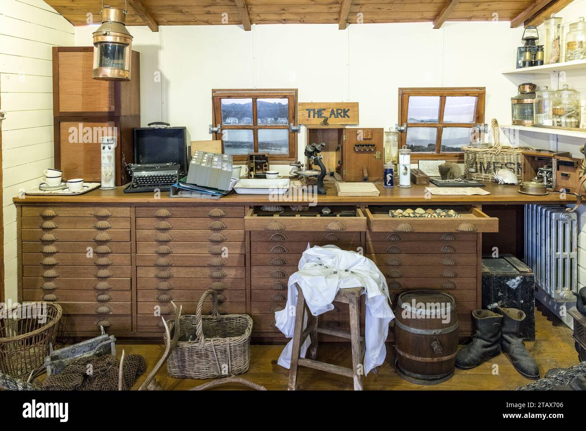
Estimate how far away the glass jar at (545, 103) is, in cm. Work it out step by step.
Opposite edges: (545, 86), (543, 126)
Physical size ≈ 33.4 cm
Size in pixels = √((545 − 543)² + (126 − 86)²) = 40 px
Focal length ≈ 520 px
Distance = focal length × physical size ÷ size in pixels = 520 × 33.4 ÷ 40 = 434.2 cm
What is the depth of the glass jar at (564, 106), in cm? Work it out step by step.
Opposite edges: (566, 84), (566, 127)
Physical size ≈ 33.6 cm
Size in pixels = 127 − 84 = 43 px
Distance = focal length × physical size ÷ size in pixels = 520 × 33.6 ÷ 43 = 406.3 cm
